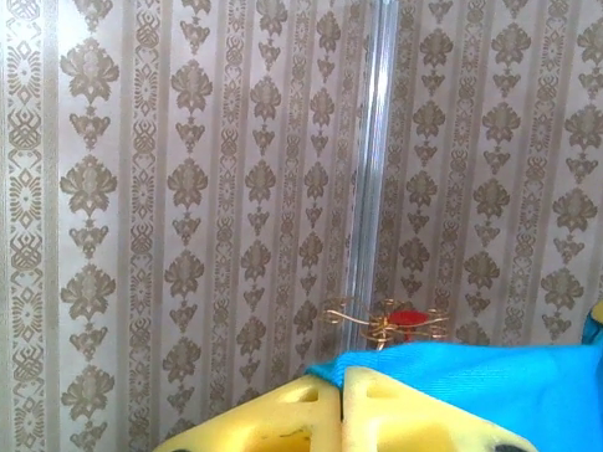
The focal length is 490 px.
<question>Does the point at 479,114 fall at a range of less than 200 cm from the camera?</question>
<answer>yes</answer>
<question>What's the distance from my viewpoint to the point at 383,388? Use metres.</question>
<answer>0.081 m from the camera.</answer>
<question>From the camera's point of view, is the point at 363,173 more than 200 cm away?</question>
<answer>no</answer>
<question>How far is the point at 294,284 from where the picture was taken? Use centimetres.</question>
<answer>I'd say 91.5 cm.</answer>
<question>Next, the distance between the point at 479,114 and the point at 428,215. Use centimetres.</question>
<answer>Around 21.3 cm.</answer>
